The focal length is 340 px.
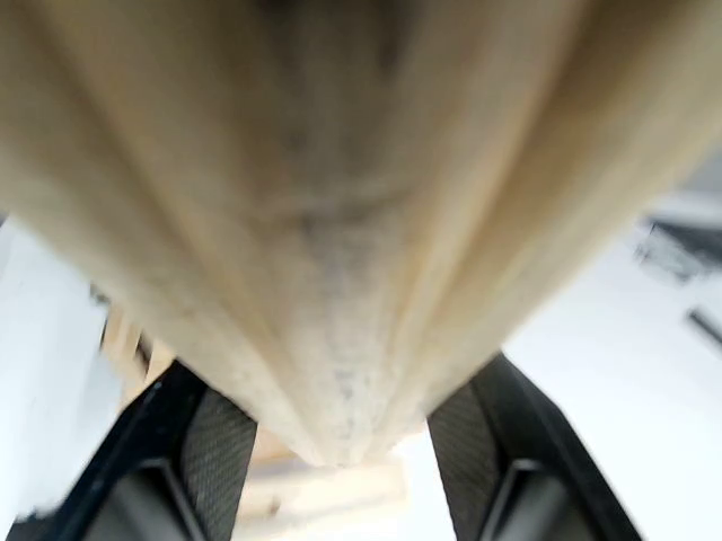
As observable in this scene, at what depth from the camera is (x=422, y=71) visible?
3.4 centimetres

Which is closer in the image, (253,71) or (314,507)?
(253,71)

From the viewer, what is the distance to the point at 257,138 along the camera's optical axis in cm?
3.7

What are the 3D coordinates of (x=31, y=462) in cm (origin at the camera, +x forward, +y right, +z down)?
(20.9, -20.3, 10.8)

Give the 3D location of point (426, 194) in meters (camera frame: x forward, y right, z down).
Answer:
(0.042, 0.009, -0.012)

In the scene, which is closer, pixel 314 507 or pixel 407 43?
pixel 407 43

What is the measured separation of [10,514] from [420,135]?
11.55 inches

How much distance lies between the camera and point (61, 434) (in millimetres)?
225

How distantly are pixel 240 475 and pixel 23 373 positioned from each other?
275 mm

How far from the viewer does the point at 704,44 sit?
0.034m

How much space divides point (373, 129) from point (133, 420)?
62mm

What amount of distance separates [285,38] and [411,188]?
20 mm

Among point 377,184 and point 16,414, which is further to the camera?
point 16,414

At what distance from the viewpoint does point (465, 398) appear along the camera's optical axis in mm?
67

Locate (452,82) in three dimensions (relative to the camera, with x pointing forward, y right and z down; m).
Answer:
(0.035, 0.010, -0.021)

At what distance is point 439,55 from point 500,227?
0.076ft

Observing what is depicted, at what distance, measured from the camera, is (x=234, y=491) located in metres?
0.073

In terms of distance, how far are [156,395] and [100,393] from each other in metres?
0.246

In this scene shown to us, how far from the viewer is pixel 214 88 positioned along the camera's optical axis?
35mm

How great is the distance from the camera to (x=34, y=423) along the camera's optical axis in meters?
0.225

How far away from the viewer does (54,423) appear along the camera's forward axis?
0.751 ft
